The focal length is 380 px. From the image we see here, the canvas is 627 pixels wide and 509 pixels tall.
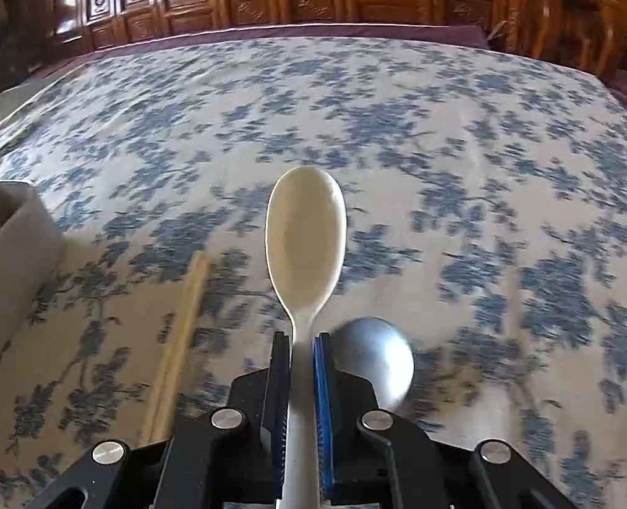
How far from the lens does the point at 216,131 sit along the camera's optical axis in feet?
1.08

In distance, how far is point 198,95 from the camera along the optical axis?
400 millimetres

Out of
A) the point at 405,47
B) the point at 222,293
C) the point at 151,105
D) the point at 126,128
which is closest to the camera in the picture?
the point at 222,293

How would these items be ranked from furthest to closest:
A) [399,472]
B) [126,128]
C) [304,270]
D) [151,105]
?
[151,105], [126,128], [304,270], [399,472]

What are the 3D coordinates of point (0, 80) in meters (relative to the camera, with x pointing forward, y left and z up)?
(1.215, 1.488, 0.836)

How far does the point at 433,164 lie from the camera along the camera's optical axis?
269mm

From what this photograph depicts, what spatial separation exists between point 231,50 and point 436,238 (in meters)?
0.48

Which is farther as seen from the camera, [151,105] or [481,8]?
[481,8]

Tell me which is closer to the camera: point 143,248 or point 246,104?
point 143,248

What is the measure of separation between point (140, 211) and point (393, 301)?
189mm

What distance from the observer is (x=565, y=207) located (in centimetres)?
22.8

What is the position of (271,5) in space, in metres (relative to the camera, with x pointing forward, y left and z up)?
(1.054, 0.131, 0.820)

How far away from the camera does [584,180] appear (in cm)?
24.9

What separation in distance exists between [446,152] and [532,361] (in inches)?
7.05

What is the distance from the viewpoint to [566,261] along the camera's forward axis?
0.20 meters

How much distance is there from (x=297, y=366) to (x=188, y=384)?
3.04 inches

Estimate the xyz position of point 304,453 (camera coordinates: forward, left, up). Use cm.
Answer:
(9.8, 0.2, -5.6)

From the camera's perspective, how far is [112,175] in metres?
0.30

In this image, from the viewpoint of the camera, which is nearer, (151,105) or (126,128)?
(126,128)

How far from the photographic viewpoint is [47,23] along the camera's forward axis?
126.6 cm

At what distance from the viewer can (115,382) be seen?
6.53 inches

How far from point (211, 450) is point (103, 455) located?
24 millimetres

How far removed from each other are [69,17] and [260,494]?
197.1 cm
